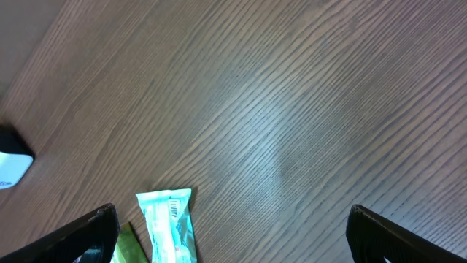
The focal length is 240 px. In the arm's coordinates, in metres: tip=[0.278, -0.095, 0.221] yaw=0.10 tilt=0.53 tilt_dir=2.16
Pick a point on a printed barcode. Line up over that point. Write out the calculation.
Printed barcode: pixel (174, 201)
Going straight down, the gripper lands at: (277, 162)
Gap right in the image ≈ -0.142 m
Gap up in the image ≈ -0.058 m
Image right, in the arm's axes = (cos(yaw), sin(yaw)) = (cos(0.10), sin(0.10)) = (0.995, 0.100)
Image up, in the arm's axes = (-sin(yaw), cos(yaw)) = (-0.100, 0.995)
Move = gap right × image right + gap up × image up = -0.142 × (0.995, 0.100) + (-0.058) × (-0.100, 0.995) = (-0.135, -0.072) m
Goal = tip + move = (0.278, -0.095) + (-0.135, -0.072) = (0.143, -0.167) m
Length of the move = √((-0.135)² + (-0.072)²) = 0.153 m
Lined up to begin with (within 0.02 m)? 0.153 ≥ 0.02, so no
